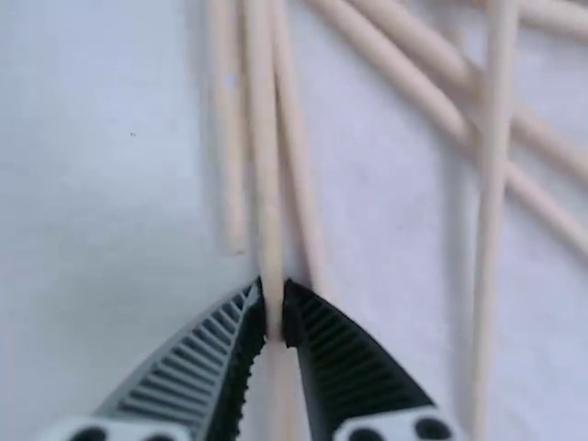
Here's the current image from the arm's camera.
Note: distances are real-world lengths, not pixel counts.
the spot at pixel column 242, row 131 → the spot at pixel column 107, row 330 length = 8.5 cm.
the spot at pixel column 28, row 173 depth value = 12.4 cm.
farther of the spot at pixel column 229, row 392 and the spot at pixel column 378, row 271 = The spot at pixel column 378, row 271.
camera-nearest of the spot at pixel column 107, row 330 and the spot at pixel column 242, row 131 = The spot at pixel column 242, row 131.
